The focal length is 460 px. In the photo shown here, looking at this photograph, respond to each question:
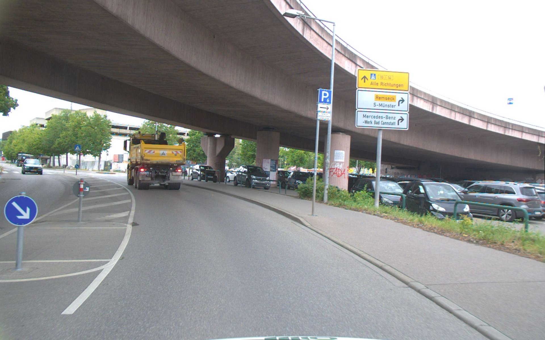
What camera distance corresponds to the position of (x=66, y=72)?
32397 mm

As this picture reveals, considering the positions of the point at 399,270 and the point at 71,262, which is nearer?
the point at 399,270

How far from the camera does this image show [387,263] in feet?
23.1

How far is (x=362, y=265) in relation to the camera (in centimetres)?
718

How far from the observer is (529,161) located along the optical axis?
174 ft

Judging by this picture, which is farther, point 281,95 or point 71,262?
point 281,95

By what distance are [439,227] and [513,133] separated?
3837 cm

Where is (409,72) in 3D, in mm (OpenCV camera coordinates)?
(4856, -3325, 16796)

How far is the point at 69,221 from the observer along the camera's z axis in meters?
12.0

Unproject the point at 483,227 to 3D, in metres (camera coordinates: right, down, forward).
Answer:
(4.86, 1.36, 10.81)

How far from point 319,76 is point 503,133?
989 inches

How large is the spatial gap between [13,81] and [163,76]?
1195 centimetres

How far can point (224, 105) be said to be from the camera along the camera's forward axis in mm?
31033

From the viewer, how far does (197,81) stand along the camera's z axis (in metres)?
24.1

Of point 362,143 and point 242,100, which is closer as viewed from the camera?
point 242,100

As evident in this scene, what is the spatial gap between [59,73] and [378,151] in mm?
35161

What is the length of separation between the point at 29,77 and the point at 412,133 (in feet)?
101

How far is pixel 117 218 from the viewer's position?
1272cm

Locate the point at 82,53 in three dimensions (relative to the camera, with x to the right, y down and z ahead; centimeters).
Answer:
(-898, -501, 2118)

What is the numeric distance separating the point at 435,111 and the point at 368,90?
2207cm

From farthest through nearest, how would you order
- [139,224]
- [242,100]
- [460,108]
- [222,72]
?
[460,108] > [242,100] > [222,72] > [139,224]

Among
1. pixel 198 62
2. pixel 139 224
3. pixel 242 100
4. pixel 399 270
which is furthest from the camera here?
pixel 242 100

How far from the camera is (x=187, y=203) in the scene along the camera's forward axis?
1841 centimetres
